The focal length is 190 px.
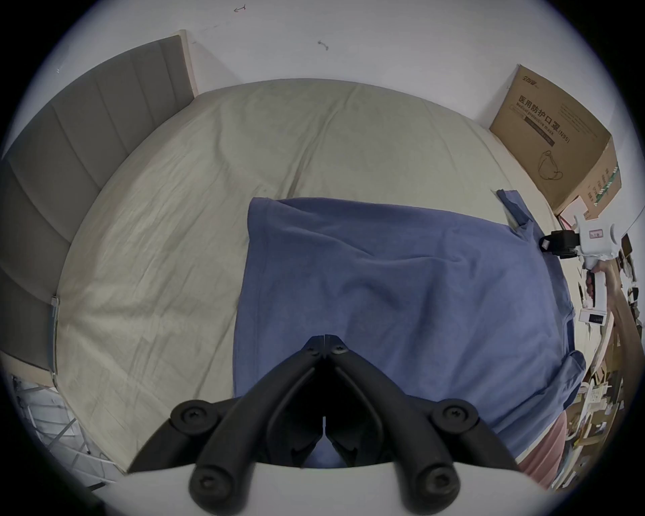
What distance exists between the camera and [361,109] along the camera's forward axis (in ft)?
1.237

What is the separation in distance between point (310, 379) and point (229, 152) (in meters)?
0.332

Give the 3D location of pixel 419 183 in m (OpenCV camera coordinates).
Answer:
(0.144, -0.112, 0.249)

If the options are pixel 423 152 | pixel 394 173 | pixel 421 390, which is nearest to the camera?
pixel 421 390

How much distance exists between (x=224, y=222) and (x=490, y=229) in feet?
1.214

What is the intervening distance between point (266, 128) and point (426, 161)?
305 millimetres

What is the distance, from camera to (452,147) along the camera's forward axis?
338mm

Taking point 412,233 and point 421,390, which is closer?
point 421,390

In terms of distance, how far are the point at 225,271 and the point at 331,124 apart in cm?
33.2

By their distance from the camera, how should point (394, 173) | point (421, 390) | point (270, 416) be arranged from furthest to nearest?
point (394, 173) → point (421, 390) → point (270, 416)

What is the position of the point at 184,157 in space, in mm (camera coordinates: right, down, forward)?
(-257, -189, 260)

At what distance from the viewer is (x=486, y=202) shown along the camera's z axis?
0.839ft

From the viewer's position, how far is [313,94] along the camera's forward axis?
42.0 centimetres

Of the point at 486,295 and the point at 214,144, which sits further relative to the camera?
the point at 214,144

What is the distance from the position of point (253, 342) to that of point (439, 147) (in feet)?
1.579

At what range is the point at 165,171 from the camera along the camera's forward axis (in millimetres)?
242

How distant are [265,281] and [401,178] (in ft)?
0.767

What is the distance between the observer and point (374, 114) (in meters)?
0.370

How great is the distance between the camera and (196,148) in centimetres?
27.2

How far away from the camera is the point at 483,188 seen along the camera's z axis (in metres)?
0.274

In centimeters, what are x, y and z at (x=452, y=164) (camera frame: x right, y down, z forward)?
(26.1, -18.9, 29.6)

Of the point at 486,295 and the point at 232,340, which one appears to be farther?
the point at 486,295

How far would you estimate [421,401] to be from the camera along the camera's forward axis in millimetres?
52
